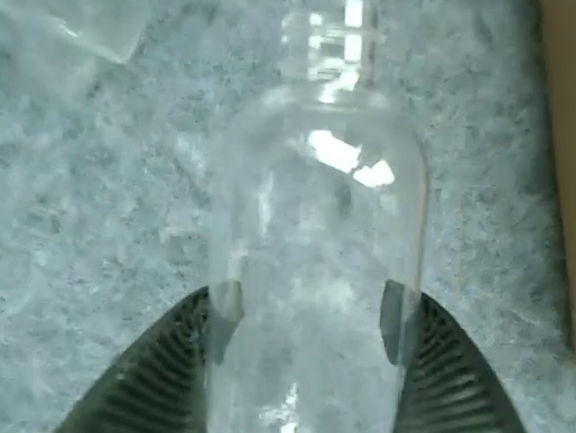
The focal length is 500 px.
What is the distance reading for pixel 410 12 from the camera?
0.160 metres

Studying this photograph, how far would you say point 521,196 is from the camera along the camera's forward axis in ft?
0.558

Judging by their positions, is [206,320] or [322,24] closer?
[206,320]

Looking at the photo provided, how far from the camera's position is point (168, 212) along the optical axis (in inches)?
6.71

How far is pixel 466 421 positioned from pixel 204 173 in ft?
0.372

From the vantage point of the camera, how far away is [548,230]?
0.564 feet

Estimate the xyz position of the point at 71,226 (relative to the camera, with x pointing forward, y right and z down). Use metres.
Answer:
(0.171, -0.071, 0.003)

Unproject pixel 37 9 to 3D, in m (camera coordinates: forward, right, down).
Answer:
(0.160, -0.078, -0.064)

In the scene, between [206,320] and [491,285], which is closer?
[206,320]

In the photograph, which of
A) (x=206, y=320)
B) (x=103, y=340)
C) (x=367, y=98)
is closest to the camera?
(x=206, y=320)

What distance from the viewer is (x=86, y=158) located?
167 mm

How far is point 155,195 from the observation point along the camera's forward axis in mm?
169

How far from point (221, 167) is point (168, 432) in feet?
0.330

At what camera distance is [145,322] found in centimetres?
17.7

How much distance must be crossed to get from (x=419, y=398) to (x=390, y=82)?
0.349 feet

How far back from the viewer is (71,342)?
0.585 ft

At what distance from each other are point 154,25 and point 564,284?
6.45 inches
